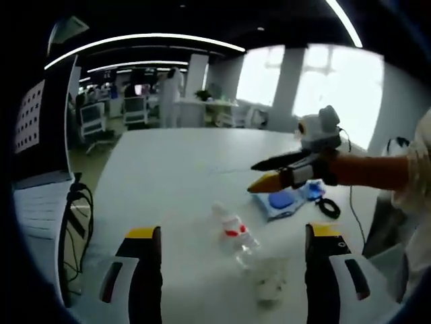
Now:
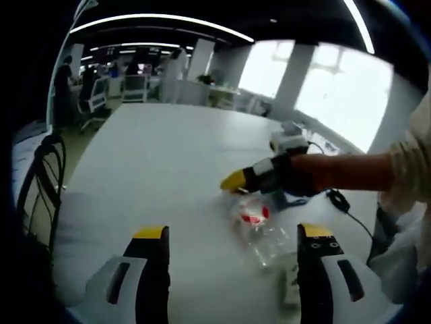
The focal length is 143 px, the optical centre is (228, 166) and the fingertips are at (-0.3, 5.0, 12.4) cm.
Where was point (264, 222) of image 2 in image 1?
[244, 235]
